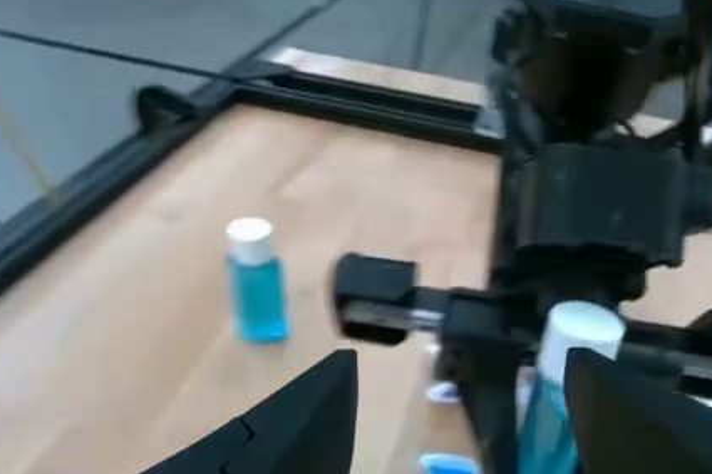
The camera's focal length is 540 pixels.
If you want to line up with the blue bottle at column 257, row 273, is it a left or a right move?
A: left
B: right
A
How far laterally do the gripper fingers have to travel to be aligned with the white cap at column 583, row 325?
A: 1.7 inches to the right
B: 1.7 inches to the left
A
How far ahead of your fingertips is the white cap at column 583, row 325, counting only the way the gripper faces?
A: 4.4 inches
B: 2.1 inches
B
